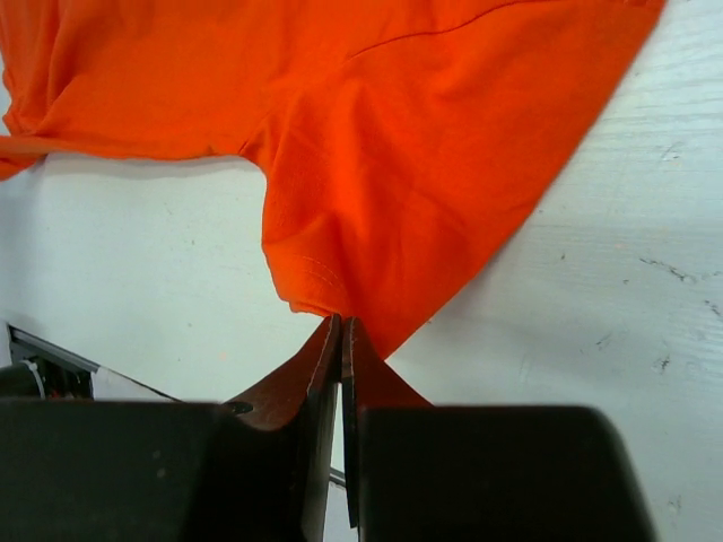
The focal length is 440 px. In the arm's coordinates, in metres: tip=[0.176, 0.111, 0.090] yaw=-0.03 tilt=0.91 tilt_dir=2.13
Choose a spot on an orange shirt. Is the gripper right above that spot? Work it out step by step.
Orange shirt: pixel (408, 127)
Going straight down, the gripper lands at: (418, 299)
Gap right in the picture ≈ -0.017 m
Gap up in the picture ≈ 0.077 m
Picture right, in the arm's axes = (cos(yaw), sin(yaw)) = (cos(-0.03), sin(-0.03)) = (1.000, -0.030)
Picture up, in the arm's axes = (-sin(yaw), cos(yaw)) = (0.030, 1.000)
Move = gap right * picture right + gap up * picture up = -0.017 * (1.000, -0.030) + 0.077 * (0.030, 1.000) = (-0.015, 0.078) m
Goal = tip + move = (0.176, 0.111) + (-0.015, 0.078) = (0.161, 0.189) m
Length of the move = sqrt((-0.015)^2 + 0.078^2) = 0.079 m
Lined up (within 0.02 m)? 0.079 >= 0.02, so no
